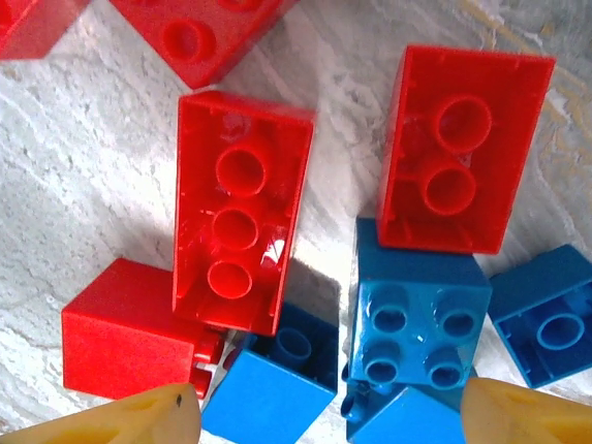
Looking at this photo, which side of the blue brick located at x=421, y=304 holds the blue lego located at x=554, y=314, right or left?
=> Right.
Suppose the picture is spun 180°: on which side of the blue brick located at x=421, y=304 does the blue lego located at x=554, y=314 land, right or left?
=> Left.
